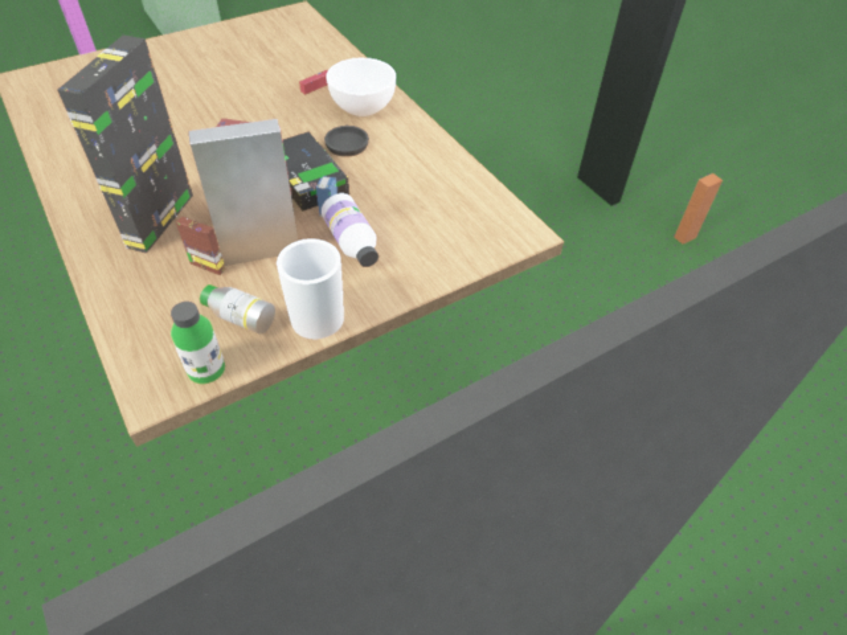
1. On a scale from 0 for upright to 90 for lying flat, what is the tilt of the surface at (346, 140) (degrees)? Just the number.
89
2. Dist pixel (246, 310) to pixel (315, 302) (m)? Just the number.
0.10
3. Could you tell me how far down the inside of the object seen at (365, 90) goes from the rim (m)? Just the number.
0.06
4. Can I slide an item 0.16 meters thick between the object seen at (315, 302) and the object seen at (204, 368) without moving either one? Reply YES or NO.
NO
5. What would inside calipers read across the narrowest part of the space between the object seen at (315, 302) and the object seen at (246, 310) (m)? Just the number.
0.02
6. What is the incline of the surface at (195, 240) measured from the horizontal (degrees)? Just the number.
90
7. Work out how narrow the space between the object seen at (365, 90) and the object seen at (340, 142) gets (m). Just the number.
0.03
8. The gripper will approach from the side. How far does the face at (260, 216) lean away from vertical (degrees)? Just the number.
0
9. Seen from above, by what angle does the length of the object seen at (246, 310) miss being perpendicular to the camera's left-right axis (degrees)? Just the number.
67
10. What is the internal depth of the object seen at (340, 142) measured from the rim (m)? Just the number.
0.01
